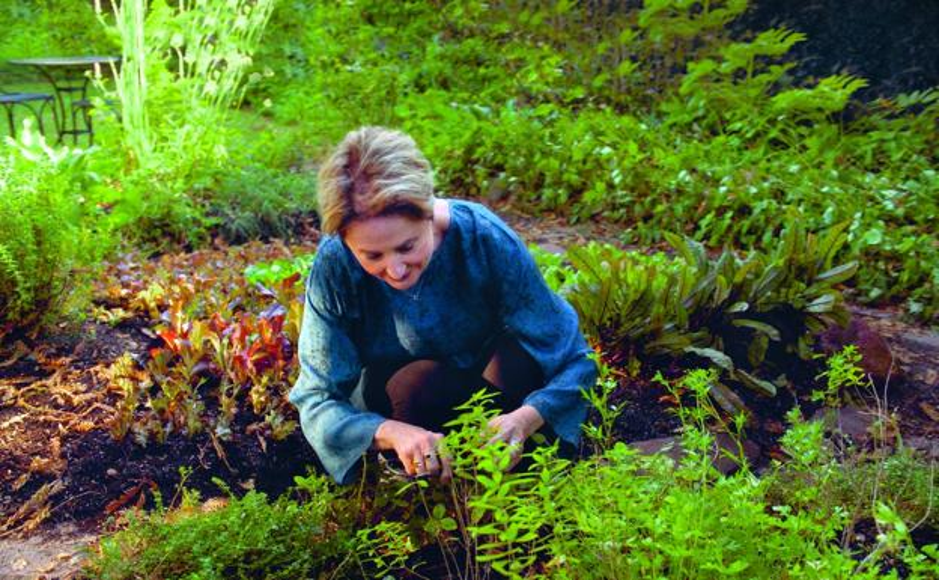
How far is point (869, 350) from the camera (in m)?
4.31
